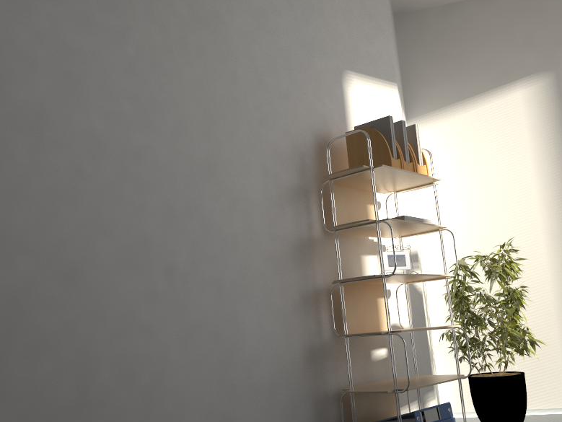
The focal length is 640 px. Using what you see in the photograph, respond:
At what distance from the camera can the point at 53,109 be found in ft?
7.16

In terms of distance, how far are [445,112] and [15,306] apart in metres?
3.59

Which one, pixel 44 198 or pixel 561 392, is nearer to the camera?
pixel 44 198

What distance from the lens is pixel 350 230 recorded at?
3.09m

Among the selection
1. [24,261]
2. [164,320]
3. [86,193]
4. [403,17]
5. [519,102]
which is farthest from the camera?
[403,17]

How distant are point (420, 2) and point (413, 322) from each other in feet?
8.15

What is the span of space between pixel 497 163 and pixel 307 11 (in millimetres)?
1937

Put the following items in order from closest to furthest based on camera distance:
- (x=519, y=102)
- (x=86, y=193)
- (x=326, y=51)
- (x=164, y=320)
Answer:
(x=86, y=193)
(x=164, y=320)
(x=326, y=51)
(x=519, y=102)

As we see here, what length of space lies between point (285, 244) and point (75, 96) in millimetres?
1168

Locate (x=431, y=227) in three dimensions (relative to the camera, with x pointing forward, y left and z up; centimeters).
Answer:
(322, -75, -8)

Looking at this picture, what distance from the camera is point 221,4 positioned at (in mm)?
2936

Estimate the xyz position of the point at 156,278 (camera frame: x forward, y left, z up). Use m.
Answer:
(2.37, 0.46, -0.25)

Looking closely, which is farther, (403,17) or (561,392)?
(403,17)

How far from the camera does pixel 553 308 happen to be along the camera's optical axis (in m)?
4.34

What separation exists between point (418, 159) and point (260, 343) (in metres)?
1.29

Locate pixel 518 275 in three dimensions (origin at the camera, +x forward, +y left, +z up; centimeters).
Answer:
(443, -163, -44)

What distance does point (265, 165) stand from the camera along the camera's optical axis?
2955 millimetres

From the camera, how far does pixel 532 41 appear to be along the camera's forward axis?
4658mm

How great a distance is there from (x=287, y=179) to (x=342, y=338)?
829 millimetres

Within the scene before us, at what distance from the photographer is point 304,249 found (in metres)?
3.05

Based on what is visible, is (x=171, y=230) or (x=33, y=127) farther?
(x=171, y=230)

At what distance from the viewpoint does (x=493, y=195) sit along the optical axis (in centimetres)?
455

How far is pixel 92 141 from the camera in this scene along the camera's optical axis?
2.28 metres
